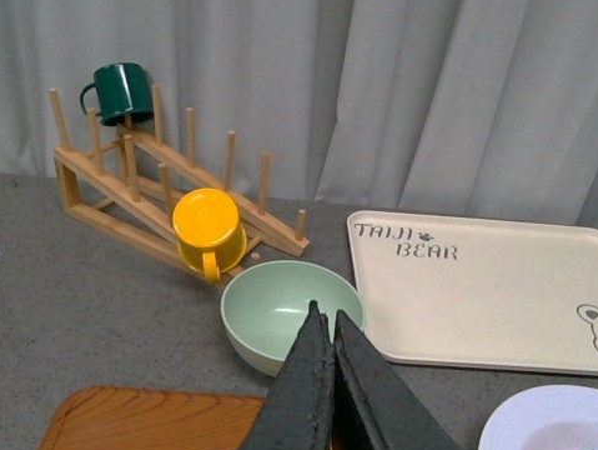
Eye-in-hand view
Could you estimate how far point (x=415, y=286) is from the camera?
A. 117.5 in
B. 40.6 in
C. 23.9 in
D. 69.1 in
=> C
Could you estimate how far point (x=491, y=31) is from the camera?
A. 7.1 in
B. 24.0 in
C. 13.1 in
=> B
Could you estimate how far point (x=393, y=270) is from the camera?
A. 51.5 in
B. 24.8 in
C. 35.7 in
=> B
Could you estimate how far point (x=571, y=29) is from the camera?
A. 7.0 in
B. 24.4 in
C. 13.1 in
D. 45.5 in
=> B
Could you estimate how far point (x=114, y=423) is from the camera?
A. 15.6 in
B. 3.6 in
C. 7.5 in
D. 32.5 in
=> A
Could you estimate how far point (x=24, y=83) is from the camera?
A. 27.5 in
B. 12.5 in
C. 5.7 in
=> A
